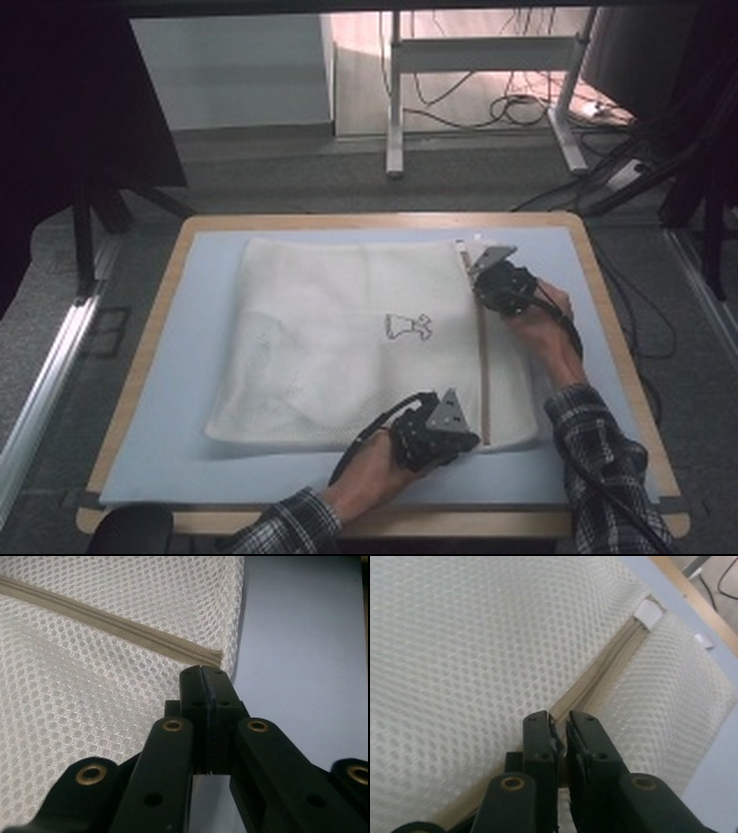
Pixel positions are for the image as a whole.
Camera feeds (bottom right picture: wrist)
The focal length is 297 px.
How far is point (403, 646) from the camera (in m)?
0.11
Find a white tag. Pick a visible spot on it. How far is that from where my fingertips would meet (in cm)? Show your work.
Where the fingertips would meet: pixel (556, 737), depth ≈ 11.2 cm
White tag: pixel (653, 613), depth ≈ 17.0 cm
Ahead = object depth - fingertip depth = 17.0 - 11.2 = 5.8 cm
Right of the fingertips ≈ 6.0 cm
Down from the fingertips ≈ -6.7 cm
Straight-line distance = √(ahead² + right² + down²) = √(5.8² + 6.0² + (-6.7)²) = 10.7 cm
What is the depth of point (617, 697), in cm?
14.0
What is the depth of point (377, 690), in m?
0.10
